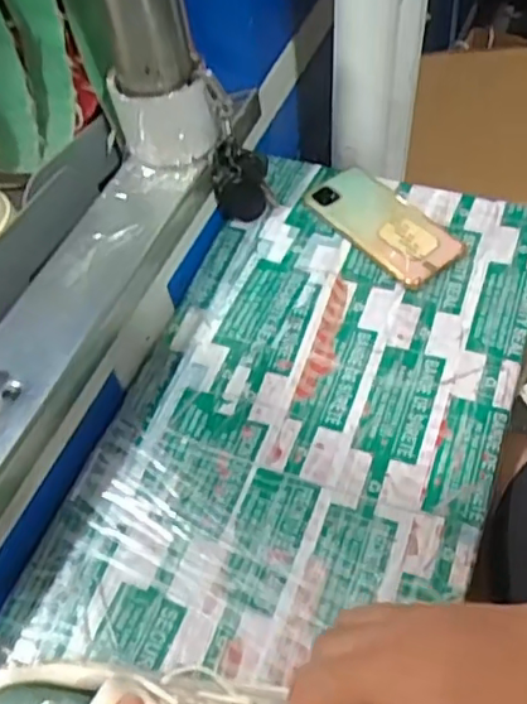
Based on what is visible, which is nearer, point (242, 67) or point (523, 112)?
point (242, 67)

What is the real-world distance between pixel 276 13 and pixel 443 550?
55.1cm

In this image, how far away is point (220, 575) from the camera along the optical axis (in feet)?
1.711

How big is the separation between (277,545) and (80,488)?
16.8cm

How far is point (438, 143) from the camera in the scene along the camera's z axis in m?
1.390

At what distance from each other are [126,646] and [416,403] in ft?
0.962

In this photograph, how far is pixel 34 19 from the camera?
25.15 inches

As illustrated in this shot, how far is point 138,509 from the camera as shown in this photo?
1.845 feet

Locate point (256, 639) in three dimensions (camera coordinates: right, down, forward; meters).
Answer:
(-0.005, 0.203, 0.494)

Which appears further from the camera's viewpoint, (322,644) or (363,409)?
(363,409)

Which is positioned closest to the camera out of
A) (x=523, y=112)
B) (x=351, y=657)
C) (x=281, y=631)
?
(x=351, y=657)

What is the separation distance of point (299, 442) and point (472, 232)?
0.285m

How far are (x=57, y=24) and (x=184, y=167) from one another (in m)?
0.156

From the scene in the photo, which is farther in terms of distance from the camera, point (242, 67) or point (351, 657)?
point (242, 67)

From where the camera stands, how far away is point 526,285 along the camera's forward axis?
0.650 meters

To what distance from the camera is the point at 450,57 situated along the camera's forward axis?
1.182 metres

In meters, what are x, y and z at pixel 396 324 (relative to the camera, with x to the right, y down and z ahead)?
(0.121, -0.024, 0.640)

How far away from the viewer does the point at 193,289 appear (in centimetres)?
68.9

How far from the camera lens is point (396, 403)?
58.9 centimetres

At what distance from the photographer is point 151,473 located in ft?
1.899

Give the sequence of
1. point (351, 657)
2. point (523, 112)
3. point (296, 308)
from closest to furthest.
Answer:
point (351, 657) < point (296, 308) < point (523, 112)

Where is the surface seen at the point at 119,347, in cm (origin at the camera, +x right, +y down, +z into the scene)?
(-12.4, -0.3, 62.7)

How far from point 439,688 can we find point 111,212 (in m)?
0.509
